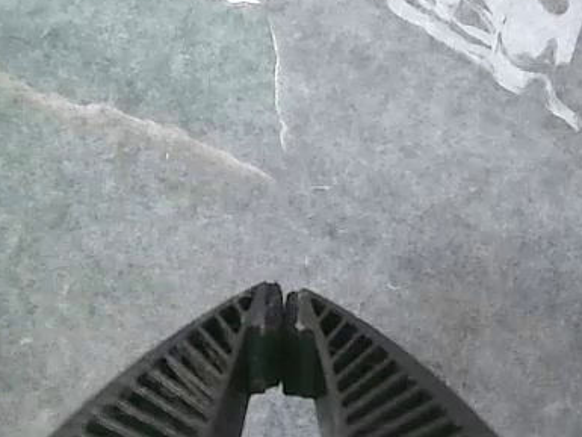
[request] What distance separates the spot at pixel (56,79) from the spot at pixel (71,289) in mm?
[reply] Around 59 mm.
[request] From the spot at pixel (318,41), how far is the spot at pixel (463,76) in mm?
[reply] Around 39 mm.
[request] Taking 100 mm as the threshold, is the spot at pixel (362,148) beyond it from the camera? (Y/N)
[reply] Y.
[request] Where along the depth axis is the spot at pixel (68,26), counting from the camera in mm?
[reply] Around 195 mm.
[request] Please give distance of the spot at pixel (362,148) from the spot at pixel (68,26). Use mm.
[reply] Around 91 mm.
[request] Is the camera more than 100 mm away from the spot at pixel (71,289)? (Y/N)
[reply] Y.
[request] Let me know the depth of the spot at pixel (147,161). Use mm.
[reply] Around 184 mm.
